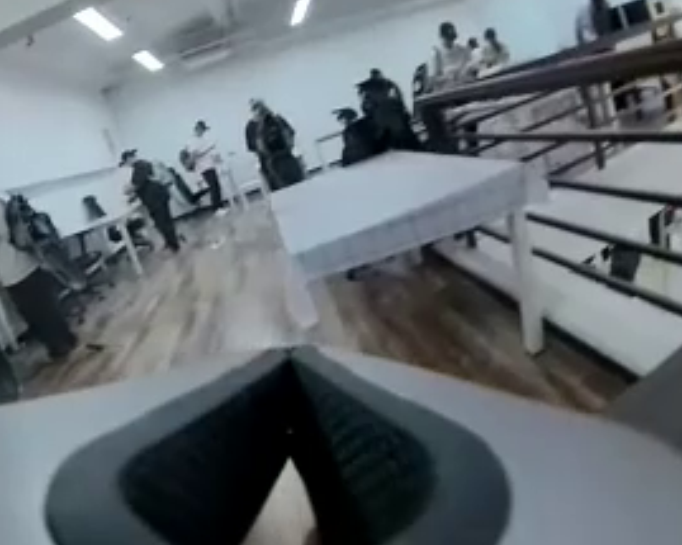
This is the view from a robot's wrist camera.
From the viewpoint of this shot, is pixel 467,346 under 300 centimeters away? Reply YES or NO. YES
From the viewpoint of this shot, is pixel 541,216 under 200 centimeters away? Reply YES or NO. YES
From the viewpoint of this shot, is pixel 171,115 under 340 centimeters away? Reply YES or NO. NO
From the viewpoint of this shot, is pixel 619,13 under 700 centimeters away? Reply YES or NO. YES
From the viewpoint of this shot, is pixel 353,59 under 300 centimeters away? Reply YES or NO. NO
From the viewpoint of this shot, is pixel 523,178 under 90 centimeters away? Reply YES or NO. NO
